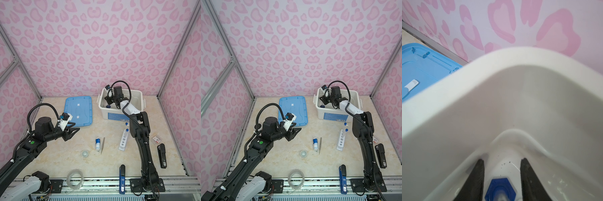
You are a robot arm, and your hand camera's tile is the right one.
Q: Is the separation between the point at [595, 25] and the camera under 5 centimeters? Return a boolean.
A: False
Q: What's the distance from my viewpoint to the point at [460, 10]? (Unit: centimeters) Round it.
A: 22 centimeters
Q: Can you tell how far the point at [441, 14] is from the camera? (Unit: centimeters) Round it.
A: 27 centimeters
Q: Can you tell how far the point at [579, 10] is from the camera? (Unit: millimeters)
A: 120 millimeters
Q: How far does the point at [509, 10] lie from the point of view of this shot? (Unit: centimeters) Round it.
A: 16 centimeters
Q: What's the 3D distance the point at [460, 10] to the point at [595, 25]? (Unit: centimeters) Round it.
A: 23 centimeters
